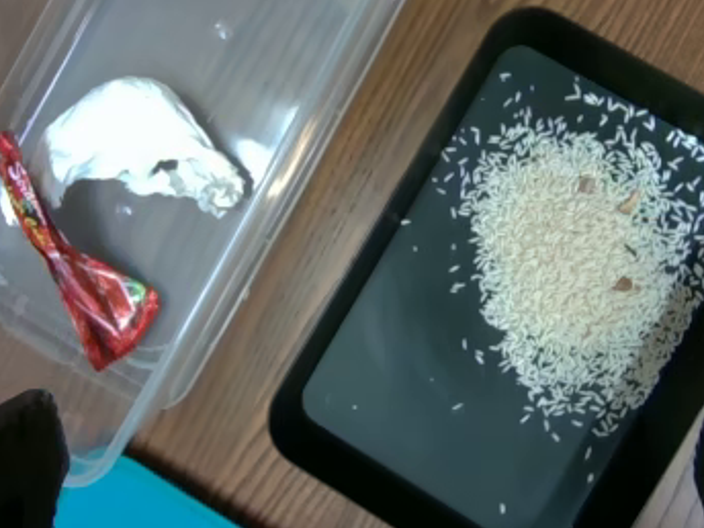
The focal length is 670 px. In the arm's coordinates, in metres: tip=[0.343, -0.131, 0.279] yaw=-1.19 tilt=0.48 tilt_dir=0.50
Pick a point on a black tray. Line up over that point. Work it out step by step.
Black tray: pixel (393, 414)
Spot straight below the gripper: (410, 270)
Offset right in the picture: about -0.009 m
Offset up in the picture: about -0.082 m
Picture right, in the arm's axes = (cos(yaw), sin(yaw)) = (cos(-1.19), sin(-1.19)) = (0.372, -0.928)
Picture up, in the arm's axes = (-sin(yaw), cos(yaw)) = (0.928, 0.372)
Move = offset right * picture right + offset up * picture up = -0.009 * (0.372, -0.928) + (-0.082) * (0.928, 0.372) = (-0.079, -0.022) m
New position = tip + move = (0.343, -0.131) + (-0.079, -0.022) = (0.264, -0.153) m
Distance to move = sqrt((-0.079)^2 + (-0.022)^2) = 0.082 m
Lined up before moving (within 0.02 m)? 0.082 >= 0.02, so no
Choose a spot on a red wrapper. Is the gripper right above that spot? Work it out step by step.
Red wrapper: pixel (111, 301)
Spot straight below the gripper: (410, 270)
Offset right in the picture: about -0.167 m
Offset up in the picture: about -0.017 m
Picture right, in the arm's axes = (cos(yaw), sin(yaw)) = (cos(-1.19), sin(-1.19)) = (0.372, -0.928)
Picture up, in the arm's axes = (-sin(yaw), cos(yaw)) = (0.928, 0.372)
Move = offset right * picture right + offset up * picture up = -0.167 * (0.372, -0.928) + (-0.017) * (0.928, 0.372) = (-0.078, 0.149) m
New position = tip + move = (0.343, -0.131) + (-0.078, 0.149) = (0.265, 0.018) m
Distance to move = sqrt((-0.078)^2 + 0.149^2) = 0.168 m
Lined up (within 0.02 m)? 0.168 >= 0.02, so no
